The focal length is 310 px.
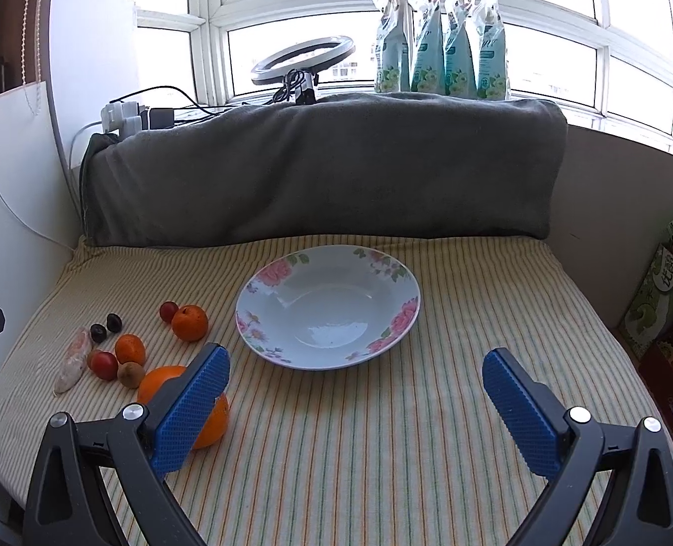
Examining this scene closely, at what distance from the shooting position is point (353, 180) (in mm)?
376

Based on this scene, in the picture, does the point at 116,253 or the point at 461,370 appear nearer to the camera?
the point at 461,370

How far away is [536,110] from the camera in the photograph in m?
0.293

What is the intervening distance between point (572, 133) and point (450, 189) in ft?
0.690

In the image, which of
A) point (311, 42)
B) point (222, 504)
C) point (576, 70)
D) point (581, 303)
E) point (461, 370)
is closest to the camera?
point (222, 504)

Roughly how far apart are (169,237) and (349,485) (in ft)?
1.448

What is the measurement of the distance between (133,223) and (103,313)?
181 millimetres

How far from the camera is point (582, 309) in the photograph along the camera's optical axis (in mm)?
260

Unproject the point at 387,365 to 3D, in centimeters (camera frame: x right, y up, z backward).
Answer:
(4.3, -8.0, -25.3)

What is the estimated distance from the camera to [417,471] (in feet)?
0.566

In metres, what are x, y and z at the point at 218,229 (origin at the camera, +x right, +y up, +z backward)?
(-0.177, 0.063, -0.429)

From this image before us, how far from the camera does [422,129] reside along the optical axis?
0.327 metres

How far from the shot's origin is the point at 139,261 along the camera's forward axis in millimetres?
427

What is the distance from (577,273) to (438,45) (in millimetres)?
472

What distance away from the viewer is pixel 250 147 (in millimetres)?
348

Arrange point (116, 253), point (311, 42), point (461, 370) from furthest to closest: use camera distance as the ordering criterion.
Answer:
1. point (311, 42)
2. point (116, 253)
3. point (461, 370)

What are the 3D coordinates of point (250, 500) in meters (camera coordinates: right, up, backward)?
(-0.062, -0.157, -0.162)

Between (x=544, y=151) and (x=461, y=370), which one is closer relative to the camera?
(x=461, y=370)

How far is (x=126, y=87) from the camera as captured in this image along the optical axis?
50.6 centimetres

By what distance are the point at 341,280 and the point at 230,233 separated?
7.80 inches

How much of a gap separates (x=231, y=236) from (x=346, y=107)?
0.247 metres

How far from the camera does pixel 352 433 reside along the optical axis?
203 mm

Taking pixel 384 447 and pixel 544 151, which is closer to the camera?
pixel 384 447
